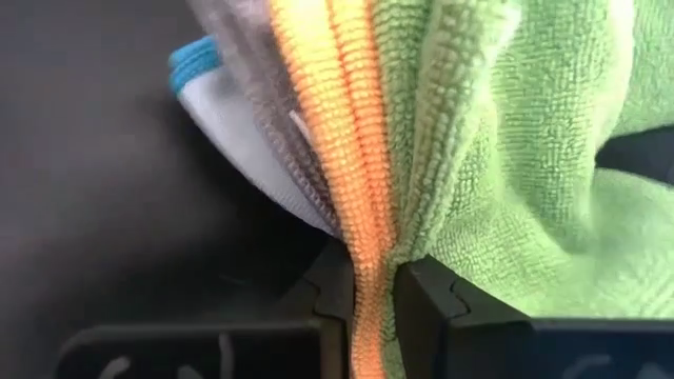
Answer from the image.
Query: Locate the lime green towel with one point.
Result: (414, 251)
Query: Point to the yellow-orange towel.
Result: (367, 300)
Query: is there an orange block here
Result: no
